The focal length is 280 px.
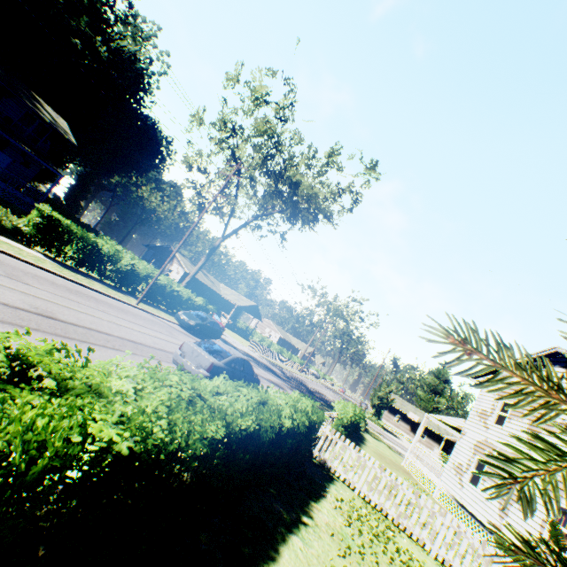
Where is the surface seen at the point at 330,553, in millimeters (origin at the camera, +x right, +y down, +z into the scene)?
(928, 5282, 5551)

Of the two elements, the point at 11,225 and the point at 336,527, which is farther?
the point at 11,225

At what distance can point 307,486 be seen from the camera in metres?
7.82

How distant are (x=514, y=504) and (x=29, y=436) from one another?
18.4 m

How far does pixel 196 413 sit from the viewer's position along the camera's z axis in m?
3.18

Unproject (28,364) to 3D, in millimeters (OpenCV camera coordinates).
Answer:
(-2067, 658, 2301)

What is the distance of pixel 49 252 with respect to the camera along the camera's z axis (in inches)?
623

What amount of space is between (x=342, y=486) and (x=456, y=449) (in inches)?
497

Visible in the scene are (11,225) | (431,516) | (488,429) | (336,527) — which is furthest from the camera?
(488,429)

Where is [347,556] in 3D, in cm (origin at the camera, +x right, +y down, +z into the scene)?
(131, 557, 578)

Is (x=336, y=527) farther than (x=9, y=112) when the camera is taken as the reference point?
No

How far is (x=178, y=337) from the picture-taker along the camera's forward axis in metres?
16.4

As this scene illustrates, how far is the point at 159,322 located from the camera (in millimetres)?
17438

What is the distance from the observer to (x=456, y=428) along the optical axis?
19562 mm

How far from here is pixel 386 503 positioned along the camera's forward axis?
9.21 metres

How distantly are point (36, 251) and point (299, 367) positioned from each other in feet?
165

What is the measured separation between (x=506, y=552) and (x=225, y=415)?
3671mm

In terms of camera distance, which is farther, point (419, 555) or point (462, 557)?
point (462, 557)

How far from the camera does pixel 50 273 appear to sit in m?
12.9

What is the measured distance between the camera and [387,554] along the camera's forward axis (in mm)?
6918

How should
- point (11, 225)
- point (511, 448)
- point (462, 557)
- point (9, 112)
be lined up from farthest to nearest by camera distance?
point (9, 112) > point (11, 225) > point (462, 557) > point (511, 448)

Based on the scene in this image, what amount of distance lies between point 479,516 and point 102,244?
25.3 m

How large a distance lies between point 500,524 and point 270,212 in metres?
27.4
